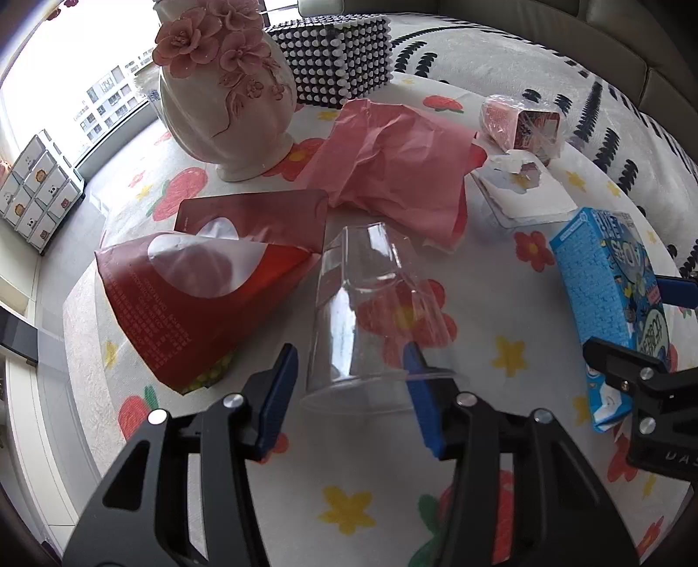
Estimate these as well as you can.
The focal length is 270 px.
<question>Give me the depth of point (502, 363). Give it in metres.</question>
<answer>About 0.130 m</answer>
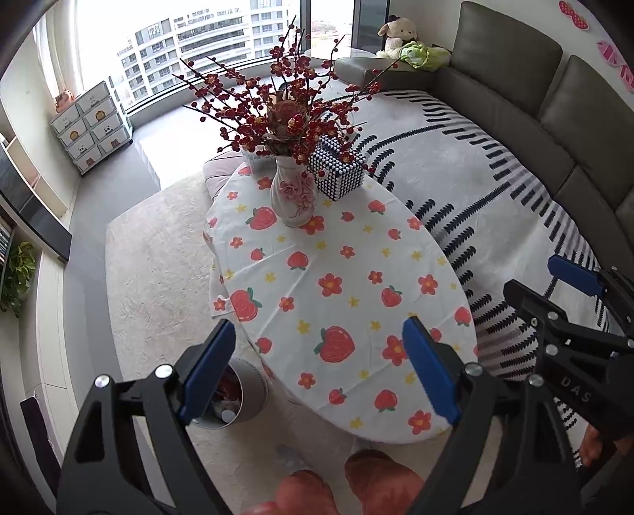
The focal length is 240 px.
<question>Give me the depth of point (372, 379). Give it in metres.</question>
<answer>About 0.452 m</answer>
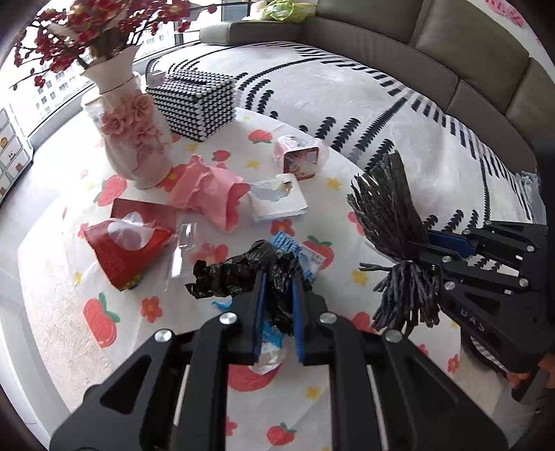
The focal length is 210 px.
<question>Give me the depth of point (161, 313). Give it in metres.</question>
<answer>About 0.226 m</answer>
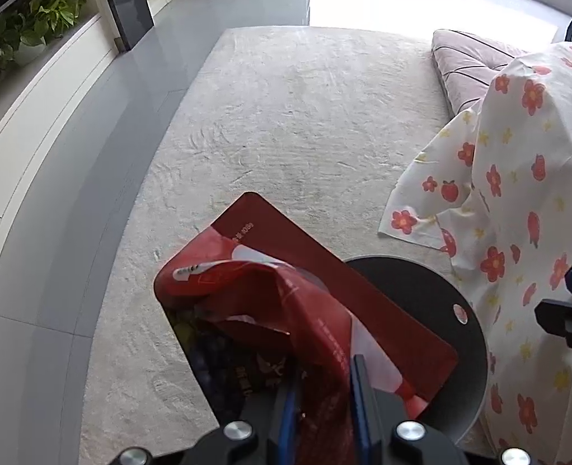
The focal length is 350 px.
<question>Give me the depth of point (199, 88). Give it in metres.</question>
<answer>About 1.007 m</answer>
